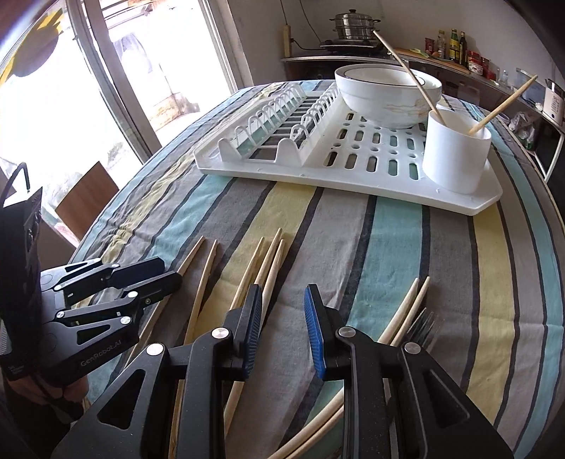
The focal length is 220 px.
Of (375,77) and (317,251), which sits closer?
(317,251)

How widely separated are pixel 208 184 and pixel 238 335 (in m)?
0.214

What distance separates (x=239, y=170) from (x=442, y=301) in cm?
22.9

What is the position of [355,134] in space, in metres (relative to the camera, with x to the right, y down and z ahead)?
(0.095, -0.131, 0.245)

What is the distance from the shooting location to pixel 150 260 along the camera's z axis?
17.1 centimetres

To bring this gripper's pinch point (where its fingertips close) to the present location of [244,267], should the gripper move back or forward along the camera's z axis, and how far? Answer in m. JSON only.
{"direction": "forward", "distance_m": 0.040}

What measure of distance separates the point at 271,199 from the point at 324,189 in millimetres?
51

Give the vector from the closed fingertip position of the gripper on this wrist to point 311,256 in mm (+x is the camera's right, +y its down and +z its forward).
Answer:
(22, -22, 33)

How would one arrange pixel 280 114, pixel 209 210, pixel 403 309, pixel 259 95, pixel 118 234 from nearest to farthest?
pixel 403 309 → pixel 209 210 → pixel 118 234 → pixel 280 114 → pixel 259 95

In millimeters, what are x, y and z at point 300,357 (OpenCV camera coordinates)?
(12, 75, 120)

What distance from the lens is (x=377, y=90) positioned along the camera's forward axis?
184mm

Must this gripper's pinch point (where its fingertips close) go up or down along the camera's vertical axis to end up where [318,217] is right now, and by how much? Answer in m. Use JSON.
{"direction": "up", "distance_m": 0.053}

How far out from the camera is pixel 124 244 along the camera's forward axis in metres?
0.225

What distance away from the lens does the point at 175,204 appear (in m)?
0.244

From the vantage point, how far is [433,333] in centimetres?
10.5

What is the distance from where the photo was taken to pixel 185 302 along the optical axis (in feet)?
0.522

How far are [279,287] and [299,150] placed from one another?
0.141m

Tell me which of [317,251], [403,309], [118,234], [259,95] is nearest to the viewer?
[403,309]

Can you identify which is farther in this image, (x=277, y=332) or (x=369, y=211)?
(x=369, y=211)

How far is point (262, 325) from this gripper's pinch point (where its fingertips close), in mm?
28

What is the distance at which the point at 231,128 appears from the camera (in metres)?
0.322

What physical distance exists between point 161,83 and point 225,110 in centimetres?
335.6

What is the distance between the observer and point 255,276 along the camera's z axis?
0.161 m

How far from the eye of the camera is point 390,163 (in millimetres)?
199

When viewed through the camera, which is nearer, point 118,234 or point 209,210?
point 209,210

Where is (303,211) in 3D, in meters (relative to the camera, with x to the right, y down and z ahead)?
(0.020, -0.023, 0.190)

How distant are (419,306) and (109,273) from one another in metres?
0.241
